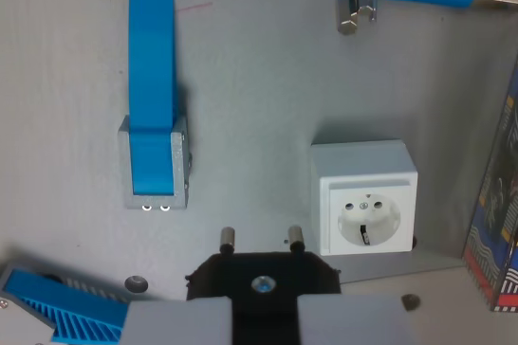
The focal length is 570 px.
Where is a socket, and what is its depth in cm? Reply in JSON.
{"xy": [363, 181], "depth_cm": 35.9}
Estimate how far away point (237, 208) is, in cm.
42.2
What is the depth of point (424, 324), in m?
0.474
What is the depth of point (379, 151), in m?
0.383
